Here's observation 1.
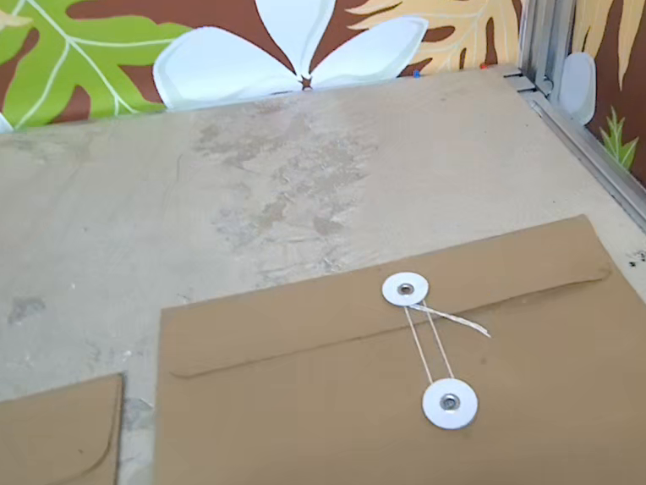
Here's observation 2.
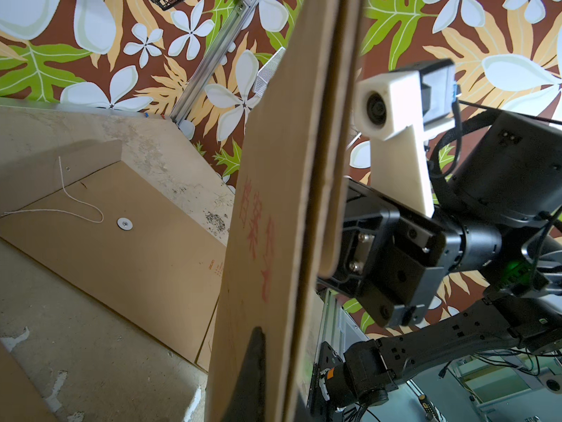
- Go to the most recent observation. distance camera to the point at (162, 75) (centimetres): 61.6
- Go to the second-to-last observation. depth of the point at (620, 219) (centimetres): 32.6
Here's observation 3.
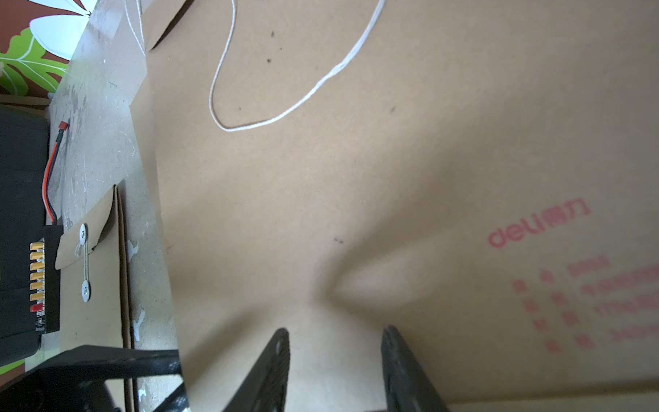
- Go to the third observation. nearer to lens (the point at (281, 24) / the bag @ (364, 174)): bag @ (364, 174)
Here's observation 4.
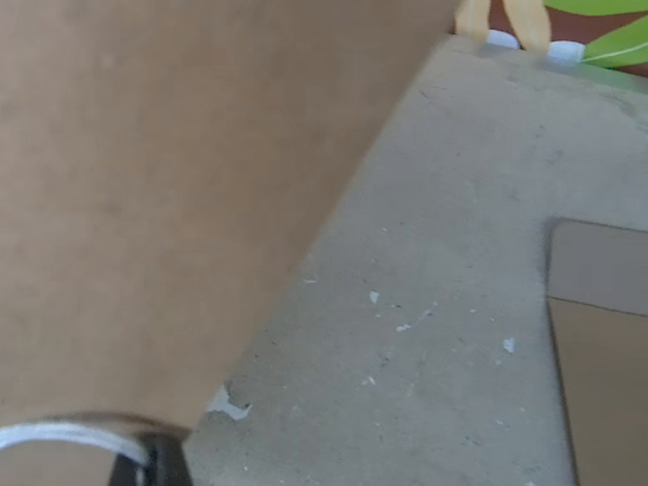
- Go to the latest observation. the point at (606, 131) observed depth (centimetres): 46.5
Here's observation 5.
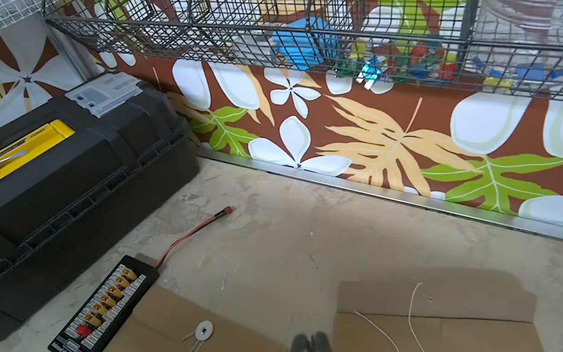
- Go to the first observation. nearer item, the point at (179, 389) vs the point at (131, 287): point at (179, 389)
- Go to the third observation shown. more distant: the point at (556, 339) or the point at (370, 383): point at (370, 383)
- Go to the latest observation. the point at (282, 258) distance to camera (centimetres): 48.0
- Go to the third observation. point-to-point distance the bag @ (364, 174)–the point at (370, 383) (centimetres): 7.7
